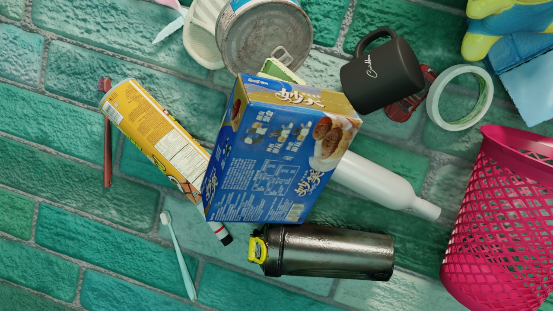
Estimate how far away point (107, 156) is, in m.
0.67
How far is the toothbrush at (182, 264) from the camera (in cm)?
71.0
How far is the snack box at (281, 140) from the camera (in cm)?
54.0
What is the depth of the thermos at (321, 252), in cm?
62.3
